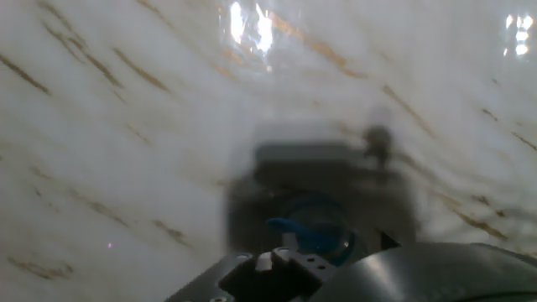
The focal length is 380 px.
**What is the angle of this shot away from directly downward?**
11°

